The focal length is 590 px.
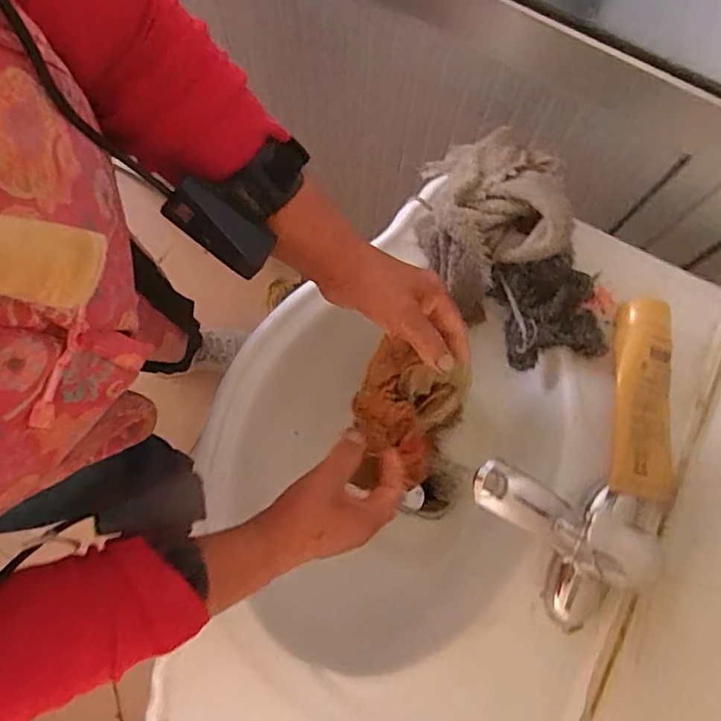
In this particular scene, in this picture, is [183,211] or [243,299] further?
[243,299]

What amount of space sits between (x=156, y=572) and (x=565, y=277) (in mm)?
434

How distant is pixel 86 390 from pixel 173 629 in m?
0.16

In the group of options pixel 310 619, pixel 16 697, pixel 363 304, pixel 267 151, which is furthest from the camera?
pixel 310 619

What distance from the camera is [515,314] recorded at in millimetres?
556

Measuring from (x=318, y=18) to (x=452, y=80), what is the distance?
15.8cm

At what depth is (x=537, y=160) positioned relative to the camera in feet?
1.89

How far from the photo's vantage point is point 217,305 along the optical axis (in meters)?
1.27

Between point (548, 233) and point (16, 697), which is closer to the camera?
point (16, 697)

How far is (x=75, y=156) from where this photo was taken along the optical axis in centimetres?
28.7

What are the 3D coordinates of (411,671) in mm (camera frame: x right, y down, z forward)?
(44, 267, 504)

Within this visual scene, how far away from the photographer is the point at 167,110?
364mm

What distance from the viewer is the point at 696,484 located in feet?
1.70

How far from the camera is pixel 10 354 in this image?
0.861ft

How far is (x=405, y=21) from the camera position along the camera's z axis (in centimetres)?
57.0

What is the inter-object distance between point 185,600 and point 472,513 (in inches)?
14.06

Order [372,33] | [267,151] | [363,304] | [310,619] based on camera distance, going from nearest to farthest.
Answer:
[267,151] < [363,304] < [310,619] < [372,33]

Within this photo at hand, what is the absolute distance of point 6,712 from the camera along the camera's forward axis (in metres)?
0.30

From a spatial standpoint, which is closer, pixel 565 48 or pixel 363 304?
pixel 363 304

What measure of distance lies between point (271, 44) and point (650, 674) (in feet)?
2.35

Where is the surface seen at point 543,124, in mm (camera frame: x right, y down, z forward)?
(185, -239, 594)

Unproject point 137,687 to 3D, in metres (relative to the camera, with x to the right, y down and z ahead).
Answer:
(-0.489, 0.716, 1.286)

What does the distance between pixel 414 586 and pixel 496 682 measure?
0.367 feet
